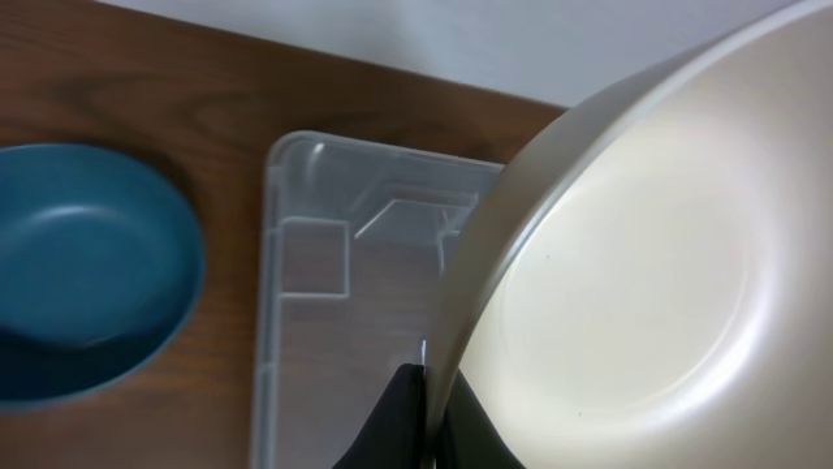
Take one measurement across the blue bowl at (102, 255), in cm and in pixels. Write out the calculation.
Actual size: about 16.3 cm
Edges: (102, 149), (102, 384)
Apparent size = 384 - 149 = 235 px
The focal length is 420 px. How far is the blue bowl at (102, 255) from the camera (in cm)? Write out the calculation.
Depth = focal length * actual size / apparent size = 420 * 16.3 / 235 = 29.1 cm
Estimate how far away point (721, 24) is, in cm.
47.7
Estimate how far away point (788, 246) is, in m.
0.150
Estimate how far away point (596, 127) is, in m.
0.074
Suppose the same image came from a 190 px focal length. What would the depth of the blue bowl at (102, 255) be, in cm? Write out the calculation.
Depth = focal length * actual size / apparent size = 190 * 16.3 / 235 = 13.2 cm
